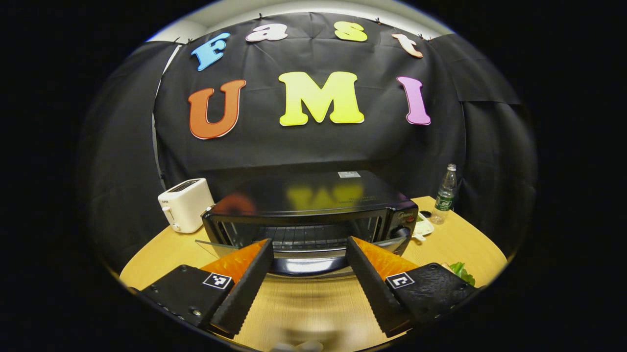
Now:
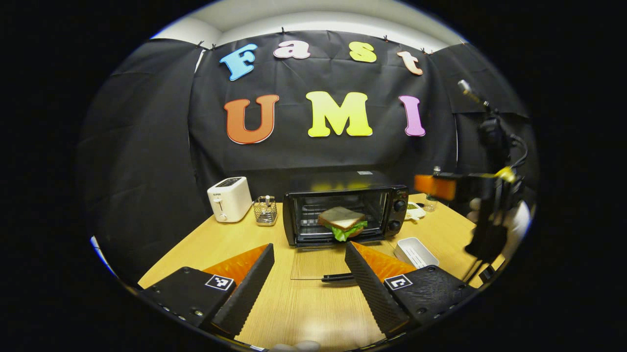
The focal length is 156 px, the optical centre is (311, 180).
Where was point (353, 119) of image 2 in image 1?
[338, 103]
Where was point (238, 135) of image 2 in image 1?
[200, 129]
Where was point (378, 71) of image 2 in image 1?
[370, 50]
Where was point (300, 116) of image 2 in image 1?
[270, 101]
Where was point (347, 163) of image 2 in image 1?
[331, 159]
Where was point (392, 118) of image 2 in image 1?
[389, 102]
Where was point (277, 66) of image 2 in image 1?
[248, 50]
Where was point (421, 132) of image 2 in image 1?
[426, 120]
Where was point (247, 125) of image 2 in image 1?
[209, 117]
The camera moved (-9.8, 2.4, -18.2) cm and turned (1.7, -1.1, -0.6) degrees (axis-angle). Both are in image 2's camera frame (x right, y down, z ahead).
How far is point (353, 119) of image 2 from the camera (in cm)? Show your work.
Match in image 1: (338, 103)
Lens distortion: too large to triangulate
Estimated depth: about 77.0 cm
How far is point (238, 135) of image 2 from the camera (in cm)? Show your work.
Match in image 1: (200, 129)
Lens distortion: too large to triangulate
Estimated depth: about 75.6 cm
